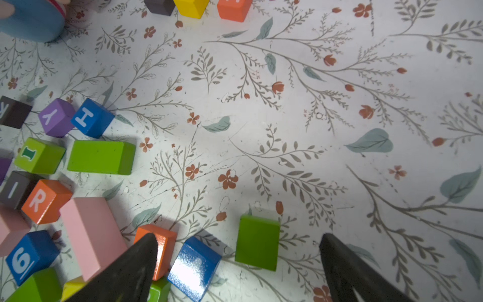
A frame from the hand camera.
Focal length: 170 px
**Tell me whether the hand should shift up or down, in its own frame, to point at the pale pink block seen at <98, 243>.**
The gripper should go down.

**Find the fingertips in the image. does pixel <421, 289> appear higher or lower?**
Pixel <421, 289> is lower in the image.

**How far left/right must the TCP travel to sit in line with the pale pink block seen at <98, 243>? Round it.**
Something like 11 centimeters to the left.

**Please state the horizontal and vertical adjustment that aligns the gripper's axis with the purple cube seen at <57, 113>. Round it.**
The gripper should go 20 centimeters to the left and 4 centimeters up.

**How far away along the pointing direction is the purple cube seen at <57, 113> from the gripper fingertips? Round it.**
Looks like 12 centimeters.

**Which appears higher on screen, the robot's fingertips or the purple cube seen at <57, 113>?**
The purple cube seen at <57, 113> is higher in the photo.

